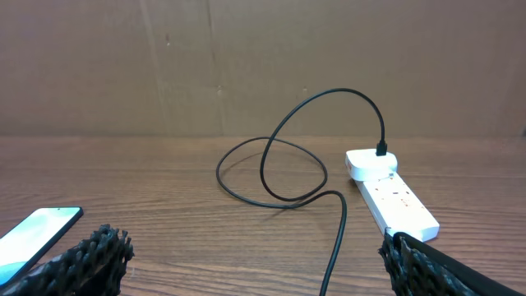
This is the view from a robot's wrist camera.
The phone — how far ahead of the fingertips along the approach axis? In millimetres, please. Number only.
187

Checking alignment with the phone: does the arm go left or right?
left

